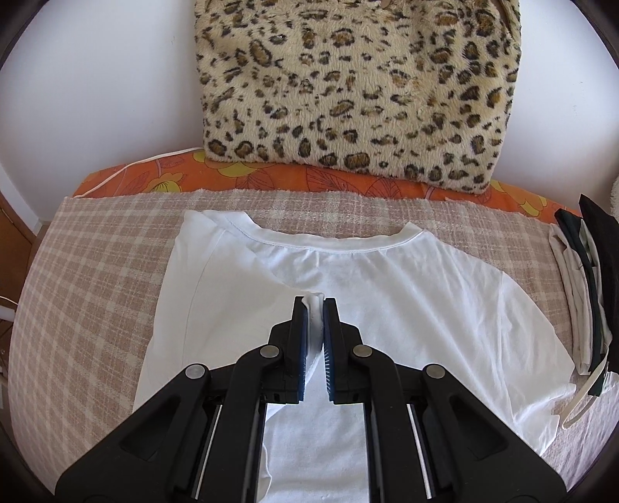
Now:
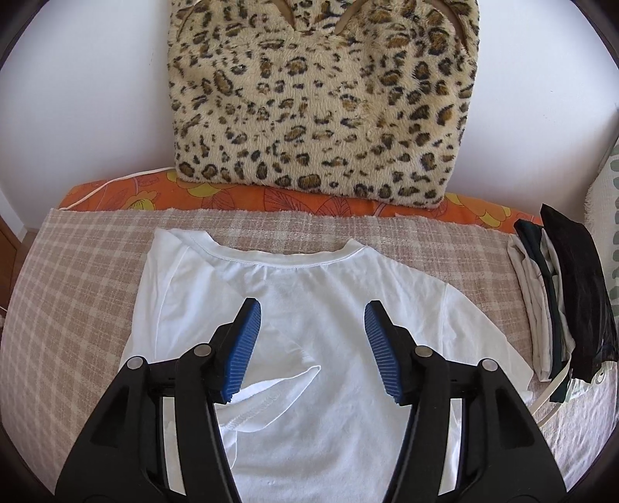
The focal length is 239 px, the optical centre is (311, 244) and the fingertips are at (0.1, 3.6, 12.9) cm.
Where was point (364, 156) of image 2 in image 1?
[415, 135]
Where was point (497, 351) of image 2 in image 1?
[547, 343]
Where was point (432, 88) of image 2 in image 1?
[482, 69]
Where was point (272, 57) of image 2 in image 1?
[315, 27]
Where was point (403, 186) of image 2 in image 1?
[453, 169]
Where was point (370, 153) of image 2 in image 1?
[421, 132]
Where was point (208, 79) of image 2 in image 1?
[243, 50]
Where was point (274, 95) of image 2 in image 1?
[319, 67]
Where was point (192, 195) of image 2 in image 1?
[223, 175]
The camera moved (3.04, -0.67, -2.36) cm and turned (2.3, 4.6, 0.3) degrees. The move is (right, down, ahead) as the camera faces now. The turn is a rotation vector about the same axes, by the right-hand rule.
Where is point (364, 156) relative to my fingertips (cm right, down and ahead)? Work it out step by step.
In image 1: (415, 135)
Lens distortion: too large to triangulate
Depth ~ 24.6 cm
Right of the camera ~ 5.8 cm
Down from the camera ~ -9.7 cm
From the fingertips = (right, down, depth) - fingertips = (5.8, -9.7, 24.6) - (0.1, 3.6, 12.9) = (5.7, -13.3, 11.7) cm
Would closing now pinch that exact spot? no
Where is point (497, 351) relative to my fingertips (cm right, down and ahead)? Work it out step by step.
In image 1: (547, 343)
Lens distortion: too large to triangulate
Depth ~ 16.4 cm
Right of the camera ~ 18.4 cm
Down from the camera ~ 10.6 cm
From the fingertips = (right, down, depth) - fingertips = (18.4, 10.6, 16.4) - (0.1, 3.6, 12.9) = (18.3, 7.0, 3.5) cm
Would closing now pinch that exact spot? no
